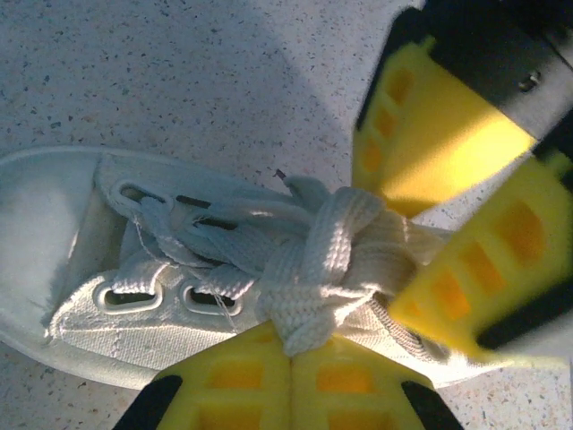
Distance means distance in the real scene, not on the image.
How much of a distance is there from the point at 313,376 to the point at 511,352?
3.7cm

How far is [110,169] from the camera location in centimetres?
13.3

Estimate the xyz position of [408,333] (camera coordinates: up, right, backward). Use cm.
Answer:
(-3.9, 4.0, -11.2)

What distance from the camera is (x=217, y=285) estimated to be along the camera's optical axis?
11.6cm

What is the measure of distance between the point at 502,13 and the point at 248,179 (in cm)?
14.6

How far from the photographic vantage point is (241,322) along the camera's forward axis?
0.381 ft

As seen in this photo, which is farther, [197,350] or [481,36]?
[197,350]

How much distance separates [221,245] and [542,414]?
0.230 m

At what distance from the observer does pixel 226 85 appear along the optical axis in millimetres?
216

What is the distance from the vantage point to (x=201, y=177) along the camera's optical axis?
0.144 meters

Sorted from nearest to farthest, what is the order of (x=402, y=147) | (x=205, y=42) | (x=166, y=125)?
1. (x=402, y=147)
2. (x=166, y=125)
3. (x=205, y=42)

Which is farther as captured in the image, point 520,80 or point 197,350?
point 197,350

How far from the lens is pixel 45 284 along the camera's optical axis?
118mm

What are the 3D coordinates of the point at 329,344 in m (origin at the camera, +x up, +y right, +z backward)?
(-0.028, 0.009, -0.075)

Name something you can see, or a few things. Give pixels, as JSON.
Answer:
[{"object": "flat woven laces", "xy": [327, 260]}]

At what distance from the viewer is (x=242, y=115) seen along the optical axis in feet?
0.698

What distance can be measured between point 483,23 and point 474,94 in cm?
1.8

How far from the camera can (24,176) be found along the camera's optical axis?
0.124m
